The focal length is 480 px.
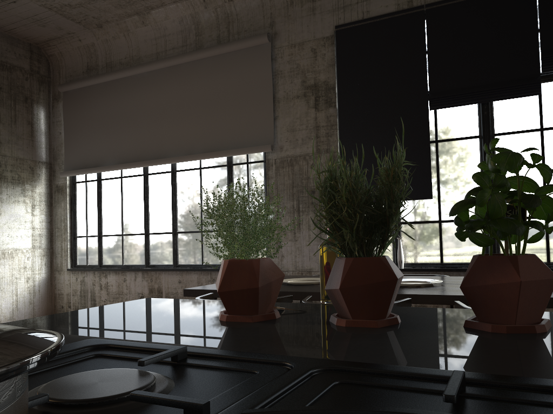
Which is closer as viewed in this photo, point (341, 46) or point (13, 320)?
point (341, 46)

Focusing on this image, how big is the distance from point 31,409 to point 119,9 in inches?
337

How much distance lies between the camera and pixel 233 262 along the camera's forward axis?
923mm

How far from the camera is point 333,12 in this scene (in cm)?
675

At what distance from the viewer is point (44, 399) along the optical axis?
0.43 meters

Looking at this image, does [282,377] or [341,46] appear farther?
[341,46]

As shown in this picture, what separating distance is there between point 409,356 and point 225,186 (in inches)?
280

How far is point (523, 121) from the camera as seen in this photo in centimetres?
574

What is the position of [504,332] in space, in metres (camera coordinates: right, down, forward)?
(0.35, 0.17, 0.73)

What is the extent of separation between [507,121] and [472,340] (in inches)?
232

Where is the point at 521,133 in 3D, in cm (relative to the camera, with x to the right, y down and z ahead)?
(294, -106, 574)

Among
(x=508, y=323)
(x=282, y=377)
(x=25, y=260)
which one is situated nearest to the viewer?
(x=282, y=377)

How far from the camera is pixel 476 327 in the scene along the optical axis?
0.77 m

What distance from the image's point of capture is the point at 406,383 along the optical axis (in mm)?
483

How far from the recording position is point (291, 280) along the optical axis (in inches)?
187

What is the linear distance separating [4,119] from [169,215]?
3448 millimetres

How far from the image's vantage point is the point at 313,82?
6857 millimetres

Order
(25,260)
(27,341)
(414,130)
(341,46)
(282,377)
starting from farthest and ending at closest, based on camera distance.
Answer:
1. (25,260)
2. (341,46)
3. (414,130)
4. (282,377)
5. (27,341)

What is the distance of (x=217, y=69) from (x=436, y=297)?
5.51m

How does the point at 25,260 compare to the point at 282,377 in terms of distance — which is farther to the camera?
the point at 25,260

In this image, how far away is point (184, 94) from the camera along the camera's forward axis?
783cm

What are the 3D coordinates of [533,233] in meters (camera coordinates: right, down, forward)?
(3.05, 0.13, 5.67)

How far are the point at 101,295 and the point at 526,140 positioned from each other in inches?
283
